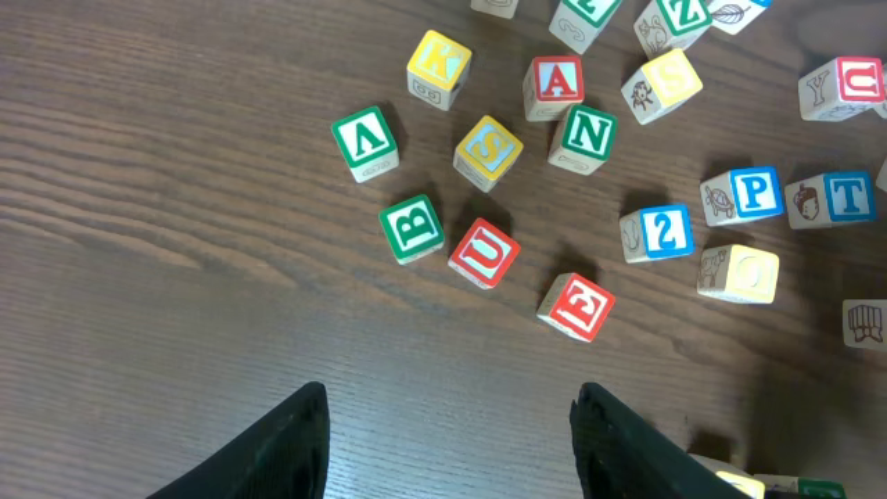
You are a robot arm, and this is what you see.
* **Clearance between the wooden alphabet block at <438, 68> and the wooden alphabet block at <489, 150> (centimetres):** 2
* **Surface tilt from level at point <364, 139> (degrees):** 1
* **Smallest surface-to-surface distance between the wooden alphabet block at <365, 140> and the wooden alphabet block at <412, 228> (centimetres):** 3
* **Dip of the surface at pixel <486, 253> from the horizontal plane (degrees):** 1
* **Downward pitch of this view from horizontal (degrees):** 83
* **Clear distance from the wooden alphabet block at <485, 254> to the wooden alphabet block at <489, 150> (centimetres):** 2
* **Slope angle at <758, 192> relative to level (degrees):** 1
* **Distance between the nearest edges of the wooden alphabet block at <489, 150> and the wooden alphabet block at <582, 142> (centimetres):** 2
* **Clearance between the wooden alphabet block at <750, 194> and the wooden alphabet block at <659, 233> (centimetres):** 3
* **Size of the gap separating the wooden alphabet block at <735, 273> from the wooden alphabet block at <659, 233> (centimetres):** 2
